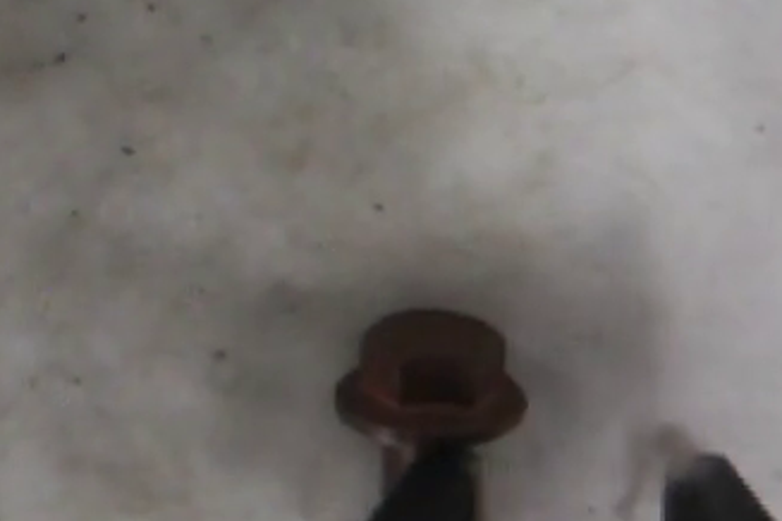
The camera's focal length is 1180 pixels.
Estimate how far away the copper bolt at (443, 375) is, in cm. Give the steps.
Actual span ≈ 1.9 cm
Opposite edges: (335, 405), (506, 359)
Span in pixels = sqrt((506 - 335)^2 + (405 - 359)^2) = 177 px
Depth = focal length * actual span / span in pixels = 1180 * 1.9 / 177 = 12.7 cm
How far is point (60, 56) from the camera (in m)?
0.126
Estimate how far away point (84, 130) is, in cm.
12.8
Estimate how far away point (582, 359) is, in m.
0.138
